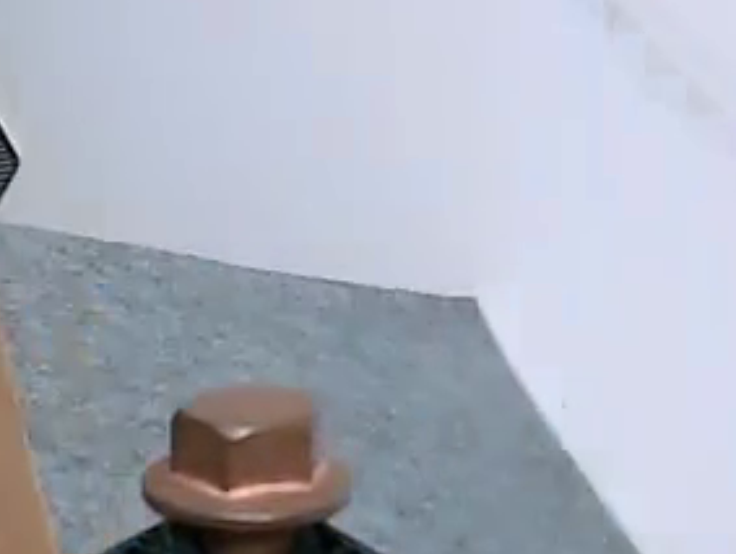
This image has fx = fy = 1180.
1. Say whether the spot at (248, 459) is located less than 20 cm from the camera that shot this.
yes
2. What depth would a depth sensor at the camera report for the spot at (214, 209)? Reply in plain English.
That's 97.2 cm.
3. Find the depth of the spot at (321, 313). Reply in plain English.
Roughly 78.0 cm from the viewpoint.
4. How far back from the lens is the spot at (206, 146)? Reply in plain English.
Close to 98.3 cm.
